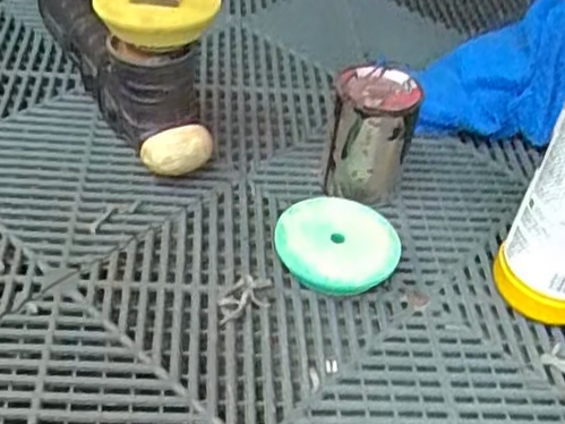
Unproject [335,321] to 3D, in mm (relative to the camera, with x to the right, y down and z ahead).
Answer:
(41, 83, 592)

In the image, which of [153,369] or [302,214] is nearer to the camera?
[153,369]

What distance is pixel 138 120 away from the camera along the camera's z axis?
2.167 ft

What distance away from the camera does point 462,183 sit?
0.730 metres

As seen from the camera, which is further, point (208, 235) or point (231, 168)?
point (231, 168)

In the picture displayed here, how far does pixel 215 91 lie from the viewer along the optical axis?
79.4cm

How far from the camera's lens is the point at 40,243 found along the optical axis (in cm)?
60.7

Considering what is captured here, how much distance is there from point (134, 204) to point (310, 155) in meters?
0.178

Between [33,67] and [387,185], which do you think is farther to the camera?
[33,67]

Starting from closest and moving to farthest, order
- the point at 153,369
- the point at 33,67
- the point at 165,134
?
the point at 153,369
the point at 165,134
the point at 33,67

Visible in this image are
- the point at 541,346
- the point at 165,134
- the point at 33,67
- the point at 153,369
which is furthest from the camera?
the point at 33,67

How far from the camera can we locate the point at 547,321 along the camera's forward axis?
0.608 m

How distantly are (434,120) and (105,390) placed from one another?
43.2 cm

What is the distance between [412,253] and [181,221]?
0.196 meters

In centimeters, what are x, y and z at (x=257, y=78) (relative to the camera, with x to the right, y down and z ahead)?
(-2.6, -14.1, 81.8)

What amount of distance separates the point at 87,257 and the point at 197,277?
0.087m

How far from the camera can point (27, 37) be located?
82.2cm

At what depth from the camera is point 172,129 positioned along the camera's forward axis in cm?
65.3

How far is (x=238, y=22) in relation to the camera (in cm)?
89.2

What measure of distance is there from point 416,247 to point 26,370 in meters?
0.327

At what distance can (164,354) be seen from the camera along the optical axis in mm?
542

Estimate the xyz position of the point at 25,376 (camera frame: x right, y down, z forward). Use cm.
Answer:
(-17.2, 11.0, 51.4)

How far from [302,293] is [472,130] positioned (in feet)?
0.941
